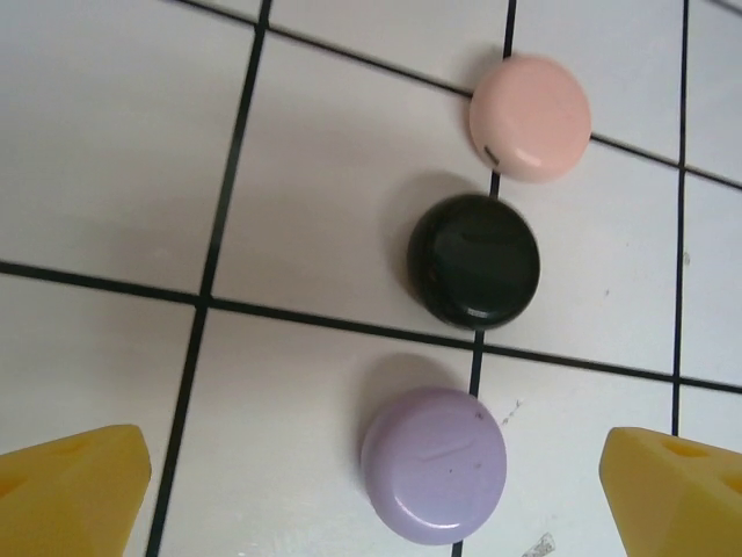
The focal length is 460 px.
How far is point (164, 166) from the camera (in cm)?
14.8
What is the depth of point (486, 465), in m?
0.149
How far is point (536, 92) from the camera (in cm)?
17.2
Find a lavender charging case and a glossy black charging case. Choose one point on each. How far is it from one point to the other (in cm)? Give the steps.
Lavender charging case: pixel (434, 465), depth ≈ 14.4 cm
Glossy black charging case: pixel (475, 261), depth ≈ 15.6 cm
Offset across the image ≈ 6.6 cm
Depth offset = 15.6 - 14.4 = 1.2 cm
Straight-line distance = √(offset across the image² + depth offset²) = √(6.6² + 1.2²) = 6.7 cm
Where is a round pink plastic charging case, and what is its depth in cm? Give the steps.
Location: (530, 116)
Opposite edges: (508, 176), (552, 59)
Apparent span = √((552 - 508)² + (176 - 59)²) = 125 px
Actual span ≈ 4.9 cm
Depth = focal length × actual span / apparent span = 460 × 4.9 / 125 = 18.0 cm
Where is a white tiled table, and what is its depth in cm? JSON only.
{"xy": [106, 139], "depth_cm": 14.3}
